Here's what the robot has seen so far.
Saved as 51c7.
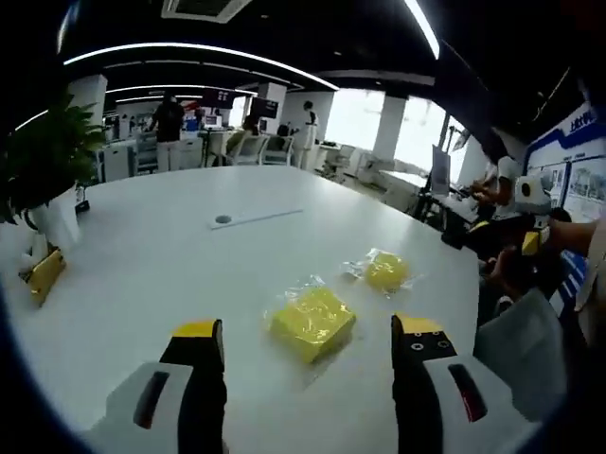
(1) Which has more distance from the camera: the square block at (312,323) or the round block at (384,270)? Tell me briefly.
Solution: The round block, I'd say.
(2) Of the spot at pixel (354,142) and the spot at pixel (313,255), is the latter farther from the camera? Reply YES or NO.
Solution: NO
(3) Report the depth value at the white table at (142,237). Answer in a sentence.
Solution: The white table at (142,237) sits about 12.8 in away.
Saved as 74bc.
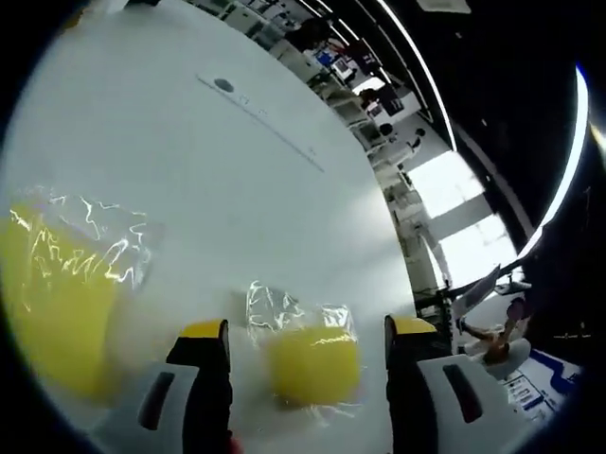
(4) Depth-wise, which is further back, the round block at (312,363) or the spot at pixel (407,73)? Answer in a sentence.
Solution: The spot at pixel (407,73) is deeper.
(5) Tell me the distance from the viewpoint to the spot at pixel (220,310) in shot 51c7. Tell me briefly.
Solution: Looks like 9.5 in.
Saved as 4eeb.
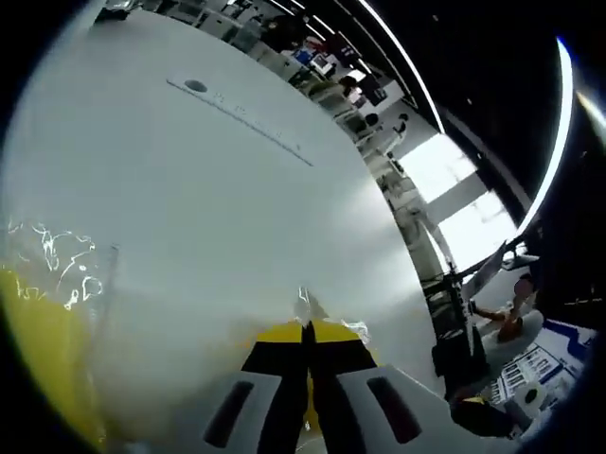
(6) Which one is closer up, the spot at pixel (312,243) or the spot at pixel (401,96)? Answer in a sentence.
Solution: That's the spot at pixel (312,243).
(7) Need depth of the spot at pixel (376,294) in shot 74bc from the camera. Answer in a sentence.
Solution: The depth is 13.4 in.
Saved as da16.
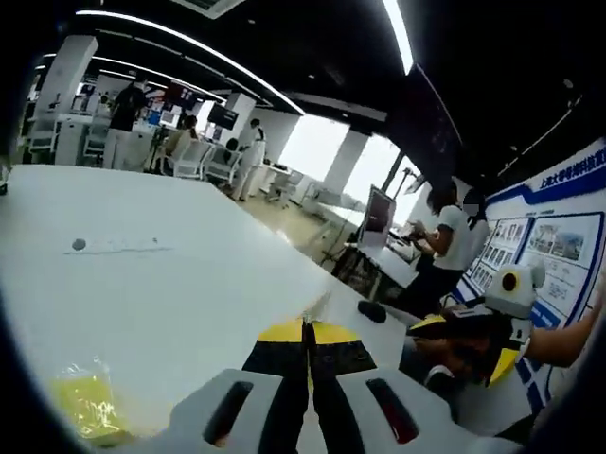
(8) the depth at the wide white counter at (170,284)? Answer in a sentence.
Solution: It's about 12.1 in away.
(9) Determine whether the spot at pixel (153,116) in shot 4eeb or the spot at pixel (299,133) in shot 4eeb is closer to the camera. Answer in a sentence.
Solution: The spot at pixel (153,116) in shot 4eeb is the nearer one.
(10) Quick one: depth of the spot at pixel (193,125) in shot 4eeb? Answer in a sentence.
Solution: That's 7.0 in.
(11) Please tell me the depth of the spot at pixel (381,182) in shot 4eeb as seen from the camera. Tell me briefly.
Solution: 174.7 in or so.
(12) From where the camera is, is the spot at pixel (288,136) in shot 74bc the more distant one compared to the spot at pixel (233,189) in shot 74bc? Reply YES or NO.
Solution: YES
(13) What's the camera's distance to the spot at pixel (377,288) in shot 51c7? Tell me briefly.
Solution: Roughly 13.7 in.
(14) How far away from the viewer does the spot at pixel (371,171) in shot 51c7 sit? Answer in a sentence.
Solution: The spot at pixel (371,171) in shot 51c7 sits about 188.4 in away.
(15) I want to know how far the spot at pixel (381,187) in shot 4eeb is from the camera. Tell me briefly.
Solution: 172.9 in from the camera.
